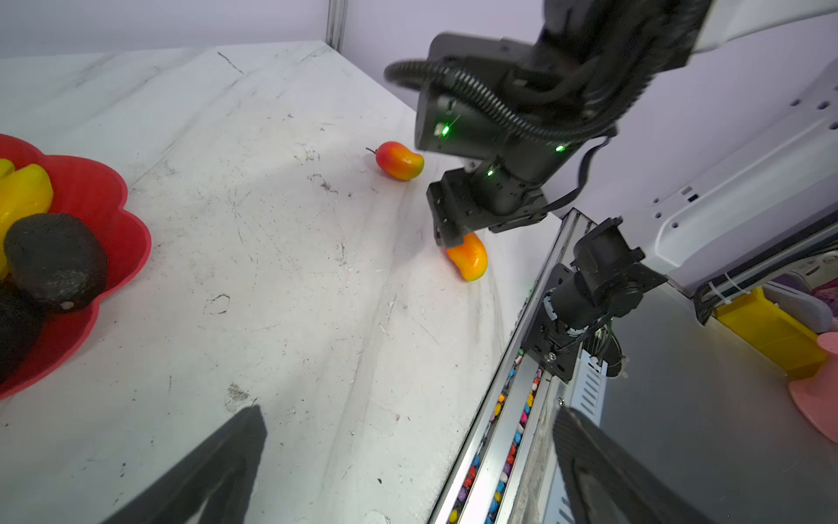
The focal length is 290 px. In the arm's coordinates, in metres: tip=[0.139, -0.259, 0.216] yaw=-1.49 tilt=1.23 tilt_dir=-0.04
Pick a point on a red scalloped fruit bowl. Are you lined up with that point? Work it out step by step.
Red scalloped fruit bowl: pixel (88, 188)
Spot straight below the gripper: (327, 500)
Error right in the picture: about -0.261 m
Error up in the picture: about 0.206 m
Picture right, in the arm's axes = (cos(yaw), sin(yaw)) = (cos(-1.49), sin(-1.49)) = (0.081, -0.997)
Picture up, in the arm's axes = (-sin(yaw), cos(yaw)) = (0.997, 0.081)
Move = error right * picture right + error up * picture up = -0.261 * (0.081, -0.997) + 0.206 * (0.997, 0.081) = (0.184, 0.277) m
Target = tip + move = (0.139, -0.259) + (0.184, 0.277) = (0.323, 0.018) m
Distance to move = sqrt(0.184^2 + 0.277^2) = 0.333 m
Lined up (within 0.02 m)? 0.333 >= 0.02, so no
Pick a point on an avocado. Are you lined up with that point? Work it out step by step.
Avocado: pixel (74, 268)
Spot straight below the gripper: (327, 500)
Error right in the picture: about -0.212 m
Error up in the picture: about 0.117 m
Picture right, in the arm's axes = (cos(yaw), sin(yaw)) = (cos(-1.49), sin(-1.49)) = (0.081, -0.997)
Picture up, in the arm's axes = (-sin(yaw), cos(yaw)) = (0.997, 0.081)
Move = error right * picture right + error up * picture up = -0.212 * (0.081, -0.997) + 0.117 * (0.997, 0.081) = (0.099, 0.221) m
Target = tip + move = (0.139, -0.259) + (0.099, 0.221) = (0.238, -0.038) m
Distance to move = sqrt(0.099^2 + 0.221^2) = 0.242 m
Lined up (within 0.02 m)? 0.242 >= 0.02, so no
